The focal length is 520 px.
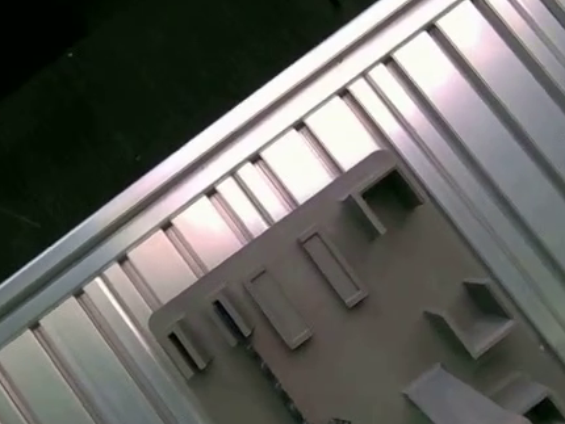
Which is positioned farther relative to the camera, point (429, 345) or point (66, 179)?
point (66, 179)

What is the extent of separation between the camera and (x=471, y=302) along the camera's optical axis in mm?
364

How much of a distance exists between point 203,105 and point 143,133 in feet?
0.476

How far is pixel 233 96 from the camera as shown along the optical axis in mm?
1158

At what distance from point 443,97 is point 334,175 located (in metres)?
0.097

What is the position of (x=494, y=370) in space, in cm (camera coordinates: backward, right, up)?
(-34.9, 14.1, -10.6)

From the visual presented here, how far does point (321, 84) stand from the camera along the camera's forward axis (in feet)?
1.243

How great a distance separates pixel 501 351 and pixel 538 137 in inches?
6.10

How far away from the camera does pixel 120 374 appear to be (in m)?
0.357

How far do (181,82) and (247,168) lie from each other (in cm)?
86.0

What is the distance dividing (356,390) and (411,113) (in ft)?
0.654

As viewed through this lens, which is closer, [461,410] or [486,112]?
[461,410]

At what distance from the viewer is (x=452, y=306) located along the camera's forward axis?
0.363 meters

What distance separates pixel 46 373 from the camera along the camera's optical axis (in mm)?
355

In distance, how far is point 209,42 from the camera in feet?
3.877

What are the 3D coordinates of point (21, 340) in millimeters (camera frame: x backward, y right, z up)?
(-356, -184, -91)

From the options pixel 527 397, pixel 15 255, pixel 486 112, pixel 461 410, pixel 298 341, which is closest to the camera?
pixel 461 410

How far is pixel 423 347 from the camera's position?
0.361 metres

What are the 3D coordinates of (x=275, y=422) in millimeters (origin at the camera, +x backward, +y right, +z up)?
(-354, -5, -144)

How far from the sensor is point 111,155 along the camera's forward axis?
1.145 meters

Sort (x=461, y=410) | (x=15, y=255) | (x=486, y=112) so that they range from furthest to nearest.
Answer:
(x=15, y=255)
(x=486, y=112)
(x=461, y=410)

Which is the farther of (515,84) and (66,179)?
(66,179)

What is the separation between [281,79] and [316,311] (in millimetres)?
167
